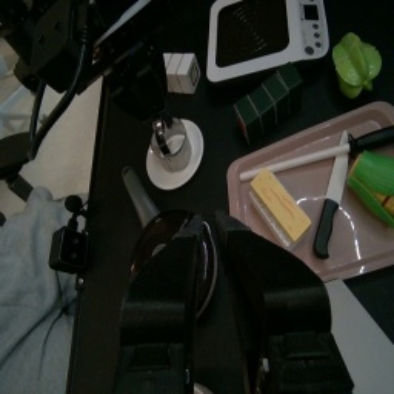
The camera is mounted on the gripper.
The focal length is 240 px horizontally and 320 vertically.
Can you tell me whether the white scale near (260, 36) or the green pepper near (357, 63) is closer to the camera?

green pepper

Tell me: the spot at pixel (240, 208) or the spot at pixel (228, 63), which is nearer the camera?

spot at pixel (240, 208)

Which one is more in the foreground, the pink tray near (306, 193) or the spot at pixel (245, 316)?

spot at pixel (245, 316)

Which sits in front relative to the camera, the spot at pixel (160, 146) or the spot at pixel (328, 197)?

spot at pixel (328, 197)

